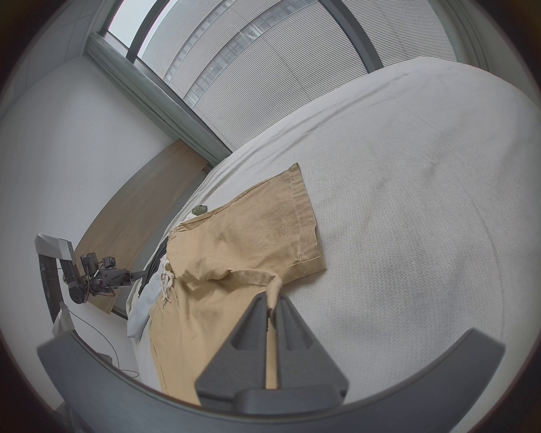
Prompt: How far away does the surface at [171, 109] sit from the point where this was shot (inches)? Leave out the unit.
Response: 36.0

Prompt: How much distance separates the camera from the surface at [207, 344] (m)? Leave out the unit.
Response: 0.135

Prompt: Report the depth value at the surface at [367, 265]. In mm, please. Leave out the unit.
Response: 103

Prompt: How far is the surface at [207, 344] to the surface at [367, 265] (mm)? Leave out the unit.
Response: 195

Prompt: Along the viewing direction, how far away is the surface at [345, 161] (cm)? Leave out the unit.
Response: 20.2

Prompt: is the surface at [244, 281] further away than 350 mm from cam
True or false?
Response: false

